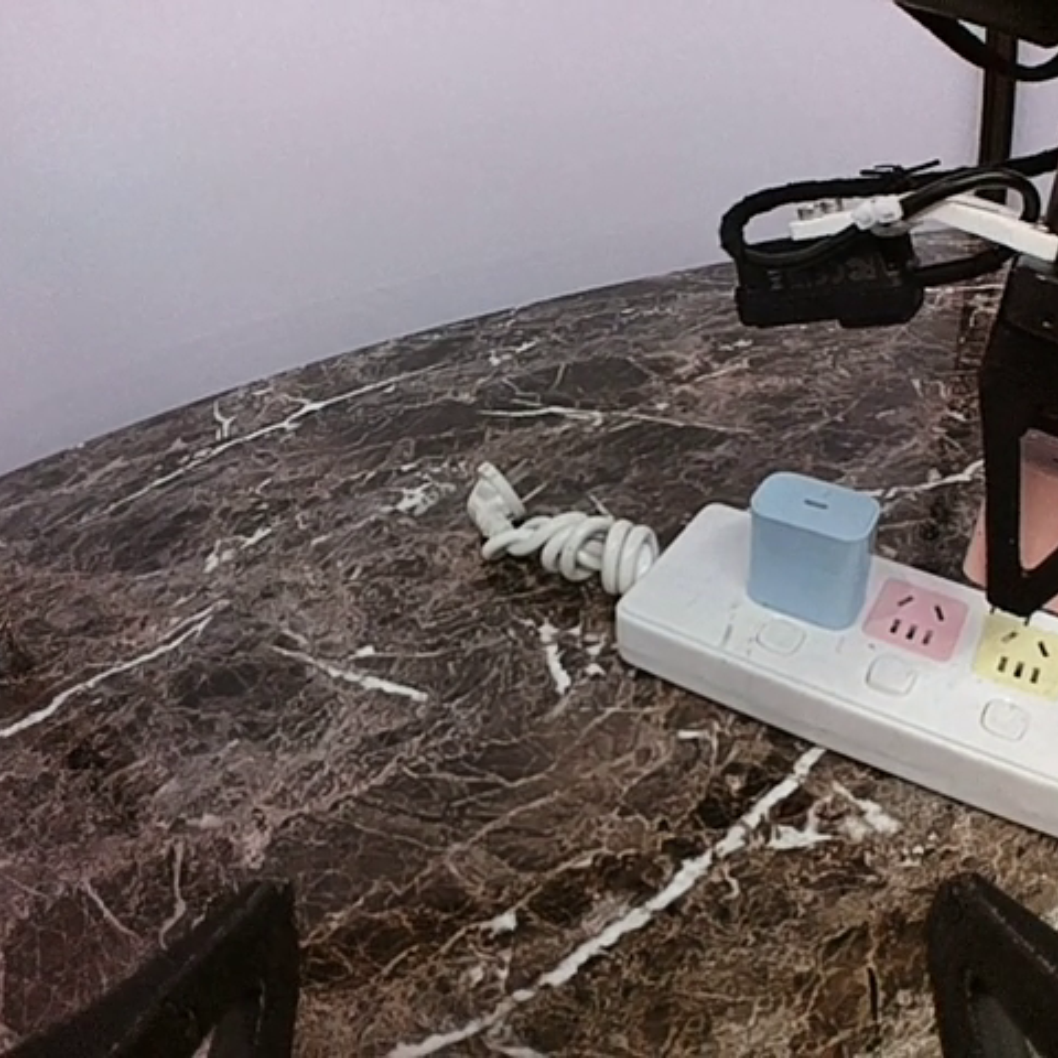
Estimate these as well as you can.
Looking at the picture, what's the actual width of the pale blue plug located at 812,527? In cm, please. 4.1
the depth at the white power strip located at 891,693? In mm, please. 232
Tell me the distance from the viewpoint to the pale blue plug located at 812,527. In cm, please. 24.0
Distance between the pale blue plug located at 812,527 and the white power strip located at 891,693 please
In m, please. 0.061
